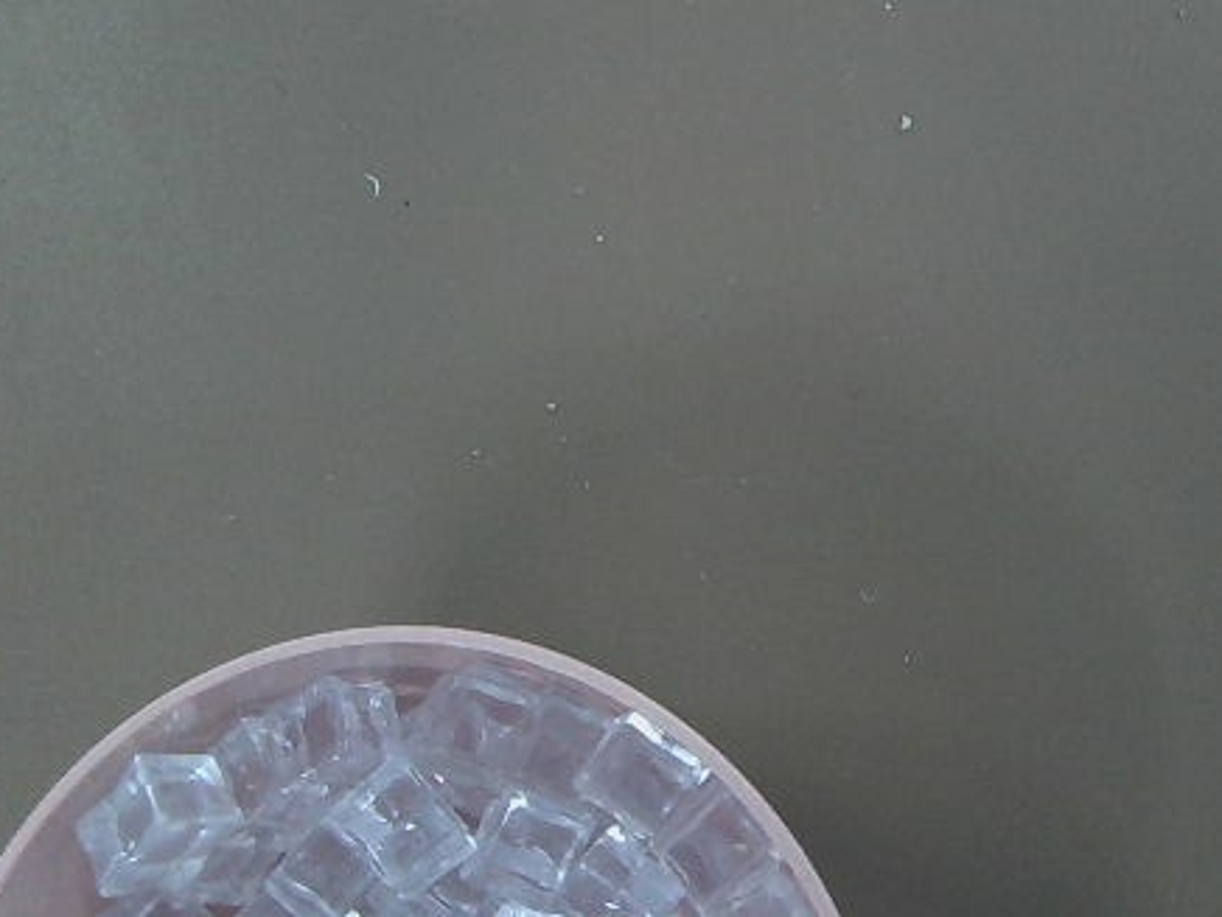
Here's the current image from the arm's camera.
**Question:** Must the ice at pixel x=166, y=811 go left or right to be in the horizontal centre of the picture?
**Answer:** right

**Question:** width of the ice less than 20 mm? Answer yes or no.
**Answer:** no

